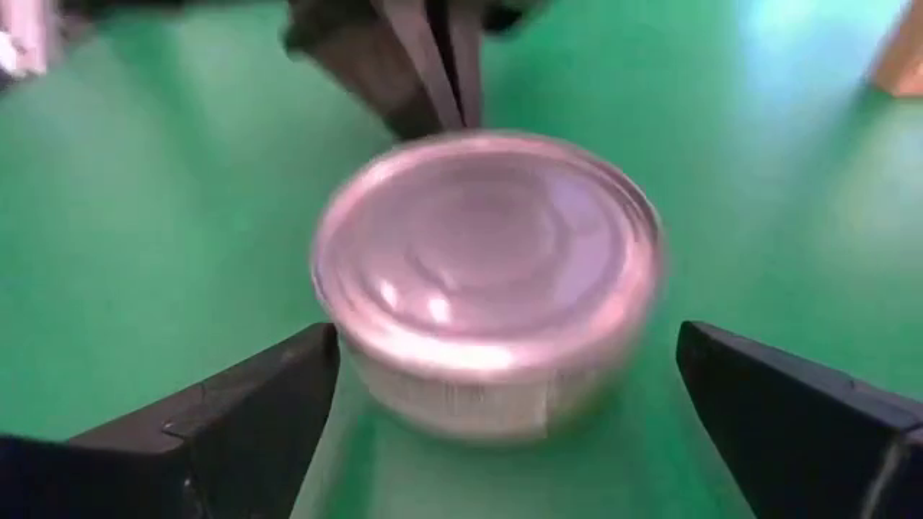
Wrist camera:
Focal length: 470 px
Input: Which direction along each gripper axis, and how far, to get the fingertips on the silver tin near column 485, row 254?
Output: Left: 7 mm / up: 22 mm / back: 3 mm.
